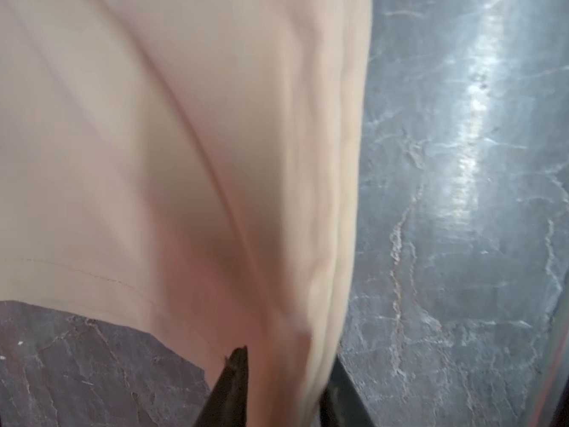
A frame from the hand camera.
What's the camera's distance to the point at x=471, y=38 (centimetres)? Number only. 9.9
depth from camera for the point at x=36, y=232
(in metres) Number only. 0.166
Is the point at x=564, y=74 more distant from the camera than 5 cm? Yes
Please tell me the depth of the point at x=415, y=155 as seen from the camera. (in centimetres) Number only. 11.5
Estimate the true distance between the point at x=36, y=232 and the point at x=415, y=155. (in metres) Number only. 0.205
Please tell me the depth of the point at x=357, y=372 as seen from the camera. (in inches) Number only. 6.1
